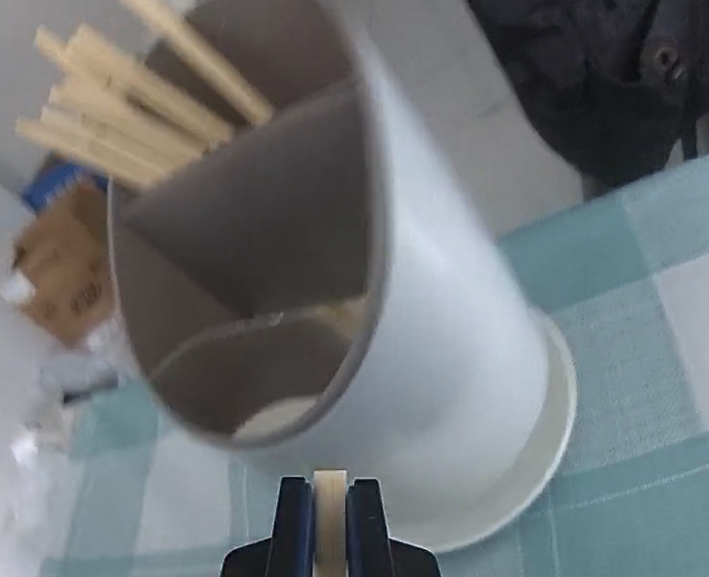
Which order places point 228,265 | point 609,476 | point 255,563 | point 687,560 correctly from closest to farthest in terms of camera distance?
point 255,563 → point 687,560 → point 609,476 → point 228,265

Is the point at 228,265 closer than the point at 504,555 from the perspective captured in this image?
No

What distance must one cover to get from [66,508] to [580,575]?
1.108ft

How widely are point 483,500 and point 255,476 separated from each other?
5.09 inches

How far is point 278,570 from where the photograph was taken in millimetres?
85

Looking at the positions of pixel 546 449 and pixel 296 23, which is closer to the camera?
pixel 296 23

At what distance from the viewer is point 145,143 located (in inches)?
8.14

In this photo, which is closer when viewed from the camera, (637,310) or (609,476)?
(609,476)

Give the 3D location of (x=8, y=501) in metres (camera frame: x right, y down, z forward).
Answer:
(-0.693, 0.412, 0.985)

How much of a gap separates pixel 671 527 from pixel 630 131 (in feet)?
1.07

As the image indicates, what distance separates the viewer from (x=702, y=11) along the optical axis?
0.34 meters

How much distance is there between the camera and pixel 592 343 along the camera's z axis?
23.1 cm

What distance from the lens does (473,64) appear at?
1.26m

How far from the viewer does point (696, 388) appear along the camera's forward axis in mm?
192

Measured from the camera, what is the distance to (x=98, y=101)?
0.20 metres

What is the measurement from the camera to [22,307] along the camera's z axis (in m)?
1.12

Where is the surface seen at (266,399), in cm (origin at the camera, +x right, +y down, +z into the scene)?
(-2.8, 3.5, 18.6)

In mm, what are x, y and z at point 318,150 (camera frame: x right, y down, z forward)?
(-10, -40, 169)

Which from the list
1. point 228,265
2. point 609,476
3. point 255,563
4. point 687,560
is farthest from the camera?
point 228,265

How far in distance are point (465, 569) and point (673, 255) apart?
157 mm

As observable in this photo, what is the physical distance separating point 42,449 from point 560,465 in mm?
1009

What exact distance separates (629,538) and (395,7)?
1832mm

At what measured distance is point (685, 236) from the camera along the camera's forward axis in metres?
0.23
